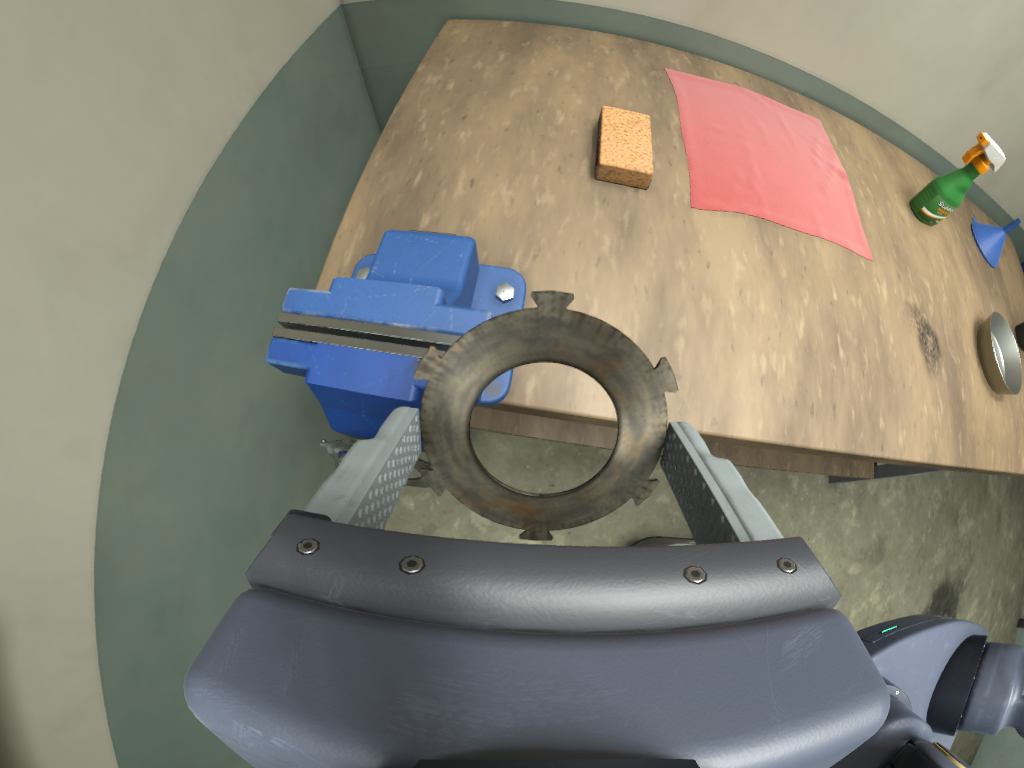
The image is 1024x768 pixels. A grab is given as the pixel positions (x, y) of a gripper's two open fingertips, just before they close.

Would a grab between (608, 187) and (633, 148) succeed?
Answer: No

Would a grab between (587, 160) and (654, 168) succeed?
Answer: Yes

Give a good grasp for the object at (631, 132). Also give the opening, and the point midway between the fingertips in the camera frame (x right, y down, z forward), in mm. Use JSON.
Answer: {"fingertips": [[588, 144], [655, 157]], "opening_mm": 81, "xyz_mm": [130, -275, 427]}

